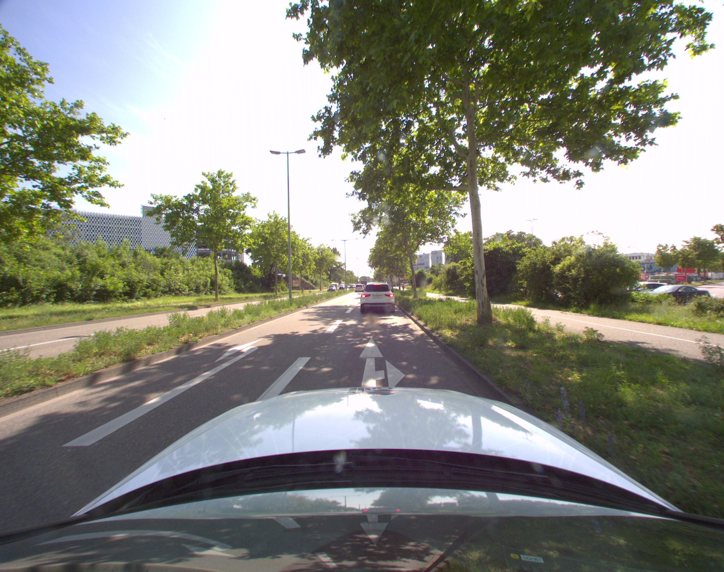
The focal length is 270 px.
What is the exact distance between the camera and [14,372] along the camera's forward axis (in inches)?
150

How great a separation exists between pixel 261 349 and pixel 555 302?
56.0ft

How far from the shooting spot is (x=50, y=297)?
21047 mm

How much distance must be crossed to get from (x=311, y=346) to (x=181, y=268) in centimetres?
4373

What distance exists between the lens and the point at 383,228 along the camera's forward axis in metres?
24.9

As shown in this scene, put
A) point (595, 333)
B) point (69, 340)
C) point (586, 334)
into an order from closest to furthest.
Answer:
point (586, 334), point (595, 333), point (69, 340)

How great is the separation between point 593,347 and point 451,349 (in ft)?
10.5

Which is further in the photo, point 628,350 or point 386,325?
point 386,325

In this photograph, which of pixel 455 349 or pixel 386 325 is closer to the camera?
pixel 455 349

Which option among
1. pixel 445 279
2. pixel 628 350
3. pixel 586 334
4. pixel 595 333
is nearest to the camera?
pixel 628 350

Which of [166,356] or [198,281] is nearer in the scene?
[166,356]

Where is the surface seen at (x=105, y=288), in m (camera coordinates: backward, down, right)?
(-24.57, 0.39, -23.73)

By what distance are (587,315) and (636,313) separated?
62.2 inches

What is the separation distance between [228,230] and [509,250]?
79.6 ft

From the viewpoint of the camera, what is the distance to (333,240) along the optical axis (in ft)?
171

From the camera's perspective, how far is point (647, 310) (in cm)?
1074

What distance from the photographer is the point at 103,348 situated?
17.7ft

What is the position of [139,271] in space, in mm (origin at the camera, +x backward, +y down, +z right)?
(-32439, -1563, -27234)

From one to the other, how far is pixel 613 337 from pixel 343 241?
47273mm

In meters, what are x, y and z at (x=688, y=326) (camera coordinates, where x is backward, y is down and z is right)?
(-8.16, 1.24, 9.67)

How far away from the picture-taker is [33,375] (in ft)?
12.9

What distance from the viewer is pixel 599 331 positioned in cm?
791

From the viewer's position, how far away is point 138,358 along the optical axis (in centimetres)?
521
